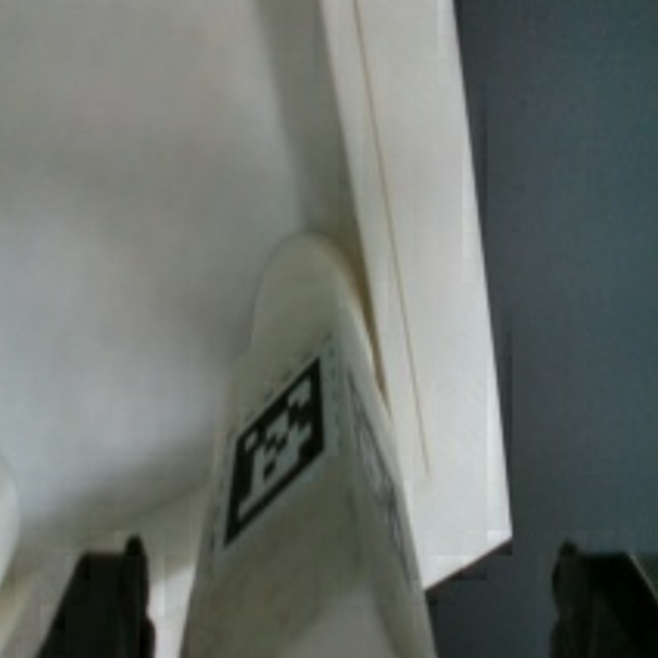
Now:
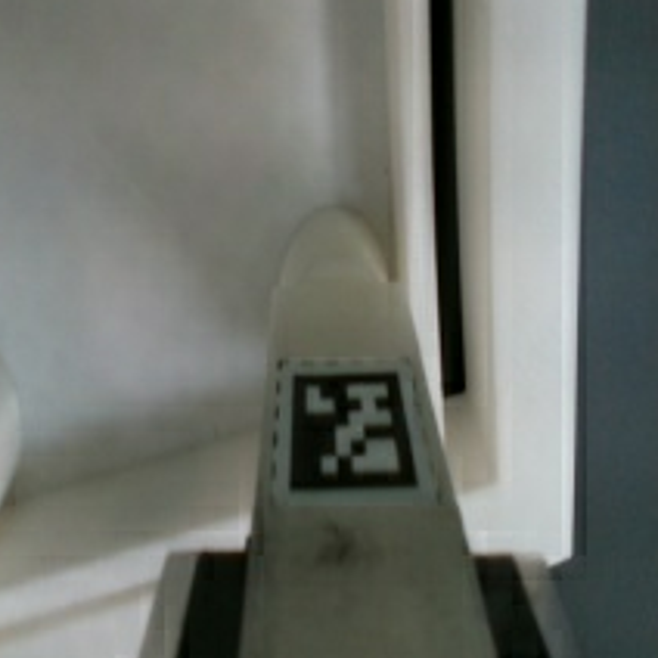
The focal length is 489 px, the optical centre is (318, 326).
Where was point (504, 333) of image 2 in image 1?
[421, 335]
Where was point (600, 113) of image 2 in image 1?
[506, 105]
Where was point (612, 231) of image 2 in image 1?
[530, 210]
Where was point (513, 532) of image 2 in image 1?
[452, 518]
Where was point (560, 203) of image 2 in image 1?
[458, 204]
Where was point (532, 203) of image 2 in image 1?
[432, 210]
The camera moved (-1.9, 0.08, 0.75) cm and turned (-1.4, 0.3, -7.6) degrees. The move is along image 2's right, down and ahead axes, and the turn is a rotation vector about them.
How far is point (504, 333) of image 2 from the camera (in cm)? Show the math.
Match in image 1: (421, 335)
Lens distortion: small
Corrected for the turn = (421, 335) rotated by (1.4, -0.3, 7.6) degrees = (417, 336)
Disparity in x = 417 - 504 = -87 px
Pixels from centre = 417 - 318 = 99 px
Depth = (focal length * move right - pixels from centre * move ahead) / disparity = (489 * (-1.9) - 99 * 0.75) / (-87) = (-929.1 - 74.25) / (-87) = -1003.35 / (-87) = 11.5 cm
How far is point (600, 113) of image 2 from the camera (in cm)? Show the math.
Match in image 1: (506, 105)
Lens distortion: small, but non-square pixels can throw off triangulation
Depth: about 13.5 cm
